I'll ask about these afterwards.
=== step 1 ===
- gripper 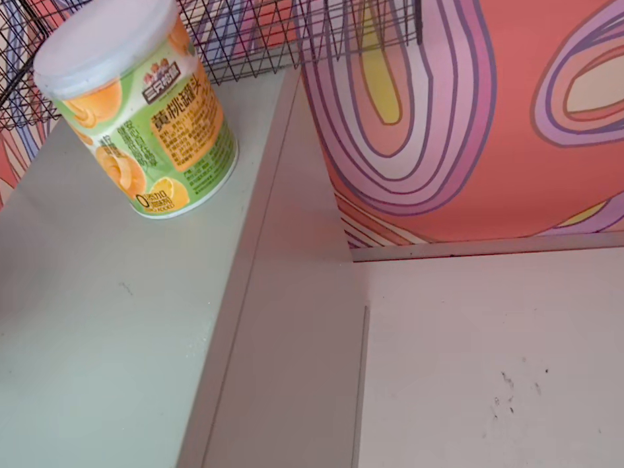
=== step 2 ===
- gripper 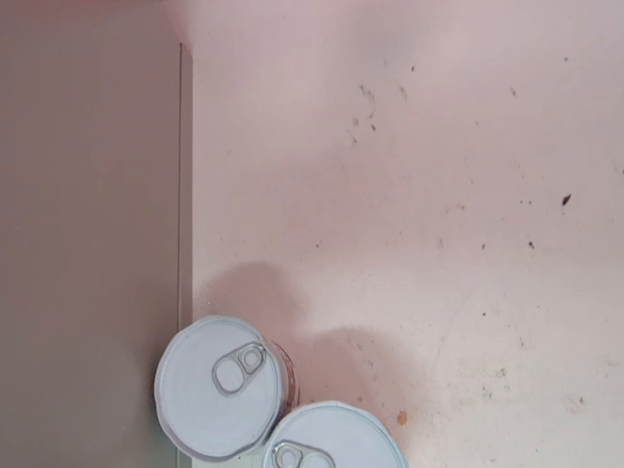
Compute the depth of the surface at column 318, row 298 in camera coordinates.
31.4 cm
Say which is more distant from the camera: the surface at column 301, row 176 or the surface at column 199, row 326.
the surface at column 301, row 176
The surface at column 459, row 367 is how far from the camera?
28.8 cm
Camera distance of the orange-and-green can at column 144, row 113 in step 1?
20.1 cm
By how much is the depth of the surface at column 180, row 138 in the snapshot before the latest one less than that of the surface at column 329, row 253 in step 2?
10.7 cm
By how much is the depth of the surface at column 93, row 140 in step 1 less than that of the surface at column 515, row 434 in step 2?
6.4 cm
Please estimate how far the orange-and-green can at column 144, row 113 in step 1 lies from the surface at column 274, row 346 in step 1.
13.9 cm
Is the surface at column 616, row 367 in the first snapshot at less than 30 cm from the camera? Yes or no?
no
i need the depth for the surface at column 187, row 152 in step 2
35.9 cm
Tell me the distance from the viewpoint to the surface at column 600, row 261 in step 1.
56.0 cm
